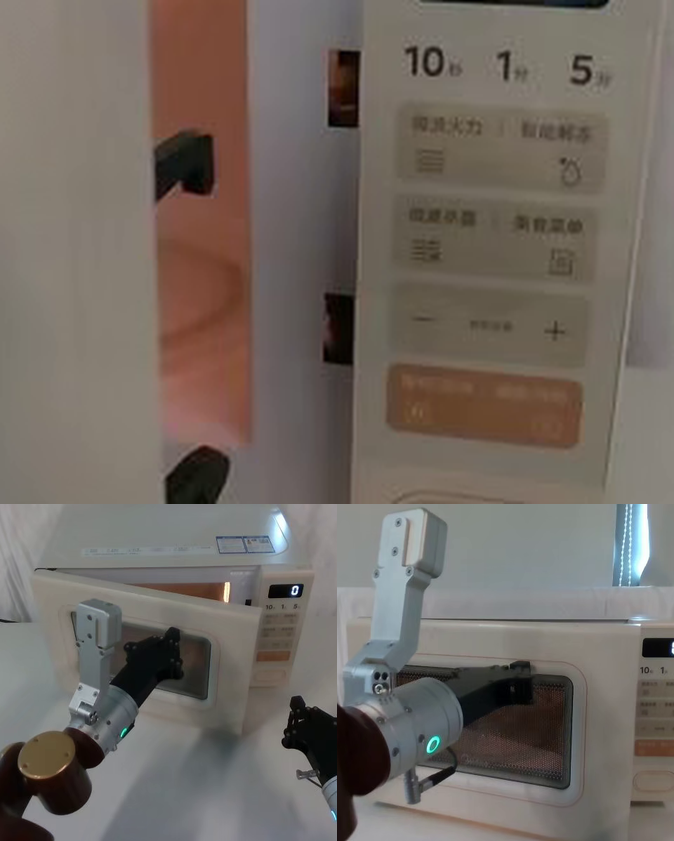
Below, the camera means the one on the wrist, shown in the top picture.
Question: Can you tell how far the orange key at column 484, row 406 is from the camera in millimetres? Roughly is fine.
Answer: Along the camera's viewing axis, the orange key at column 484, row 406 is 303 mm out.

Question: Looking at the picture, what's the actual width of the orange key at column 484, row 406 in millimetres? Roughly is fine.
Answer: The physical width of the orange key at column 484, row 406 comes out to 21 mm.

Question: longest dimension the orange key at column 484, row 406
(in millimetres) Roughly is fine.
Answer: The physical length of the orange key at column 484, row 406 comes to roughly 58 mm.

